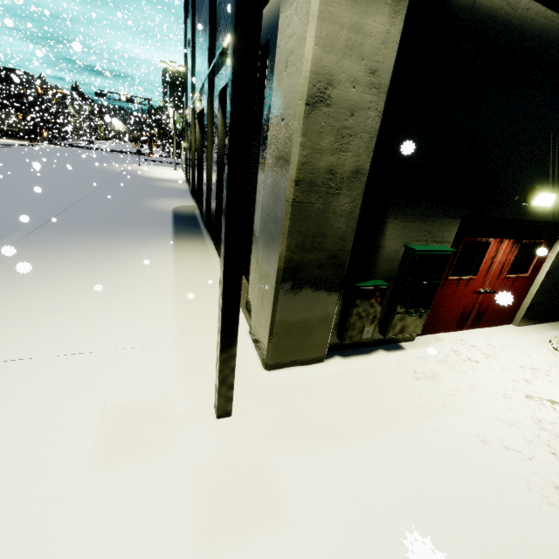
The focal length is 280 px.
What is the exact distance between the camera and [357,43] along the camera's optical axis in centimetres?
263

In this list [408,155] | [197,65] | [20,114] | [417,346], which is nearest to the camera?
[408,155]

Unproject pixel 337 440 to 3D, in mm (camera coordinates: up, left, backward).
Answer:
(-1814, -654, -3146)

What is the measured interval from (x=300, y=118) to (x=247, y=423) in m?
3.32

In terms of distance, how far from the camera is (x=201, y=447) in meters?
2.88

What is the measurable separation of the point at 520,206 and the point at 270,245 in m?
4.32

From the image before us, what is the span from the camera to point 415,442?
10.7 ft

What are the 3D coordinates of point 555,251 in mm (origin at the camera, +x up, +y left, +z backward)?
(553, -5552, -5613)

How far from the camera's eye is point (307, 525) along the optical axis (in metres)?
2.38

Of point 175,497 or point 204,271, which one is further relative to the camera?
point 204,271

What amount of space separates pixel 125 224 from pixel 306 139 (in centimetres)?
913

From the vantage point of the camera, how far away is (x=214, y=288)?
6184 mm

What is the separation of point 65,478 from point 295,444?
215 centimetres

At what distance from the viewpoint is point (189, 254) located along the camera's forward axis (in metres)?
7.92

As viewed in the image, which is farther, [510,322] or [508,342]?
[510,322]

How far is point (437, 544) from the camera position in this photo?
2.38m

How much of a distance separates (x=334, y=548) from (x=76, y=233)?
963 centimetres

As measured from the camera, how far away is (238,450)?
290 centimetres

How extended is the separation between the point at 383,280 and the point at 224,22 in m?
7.89

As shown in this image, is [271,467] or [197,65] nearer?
[271,467]

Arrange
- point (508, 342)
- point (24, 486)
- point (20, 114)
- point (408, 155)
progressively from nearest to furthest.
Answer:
1. point (24, 486)
2. point (408, 155)
3. point (508, 342)
4. point (20, 114)

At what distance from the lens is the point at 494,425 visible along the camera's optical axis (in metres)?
3.62

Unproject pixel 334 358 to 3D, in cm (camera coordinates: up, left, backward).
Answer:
(-127, -87, -448)
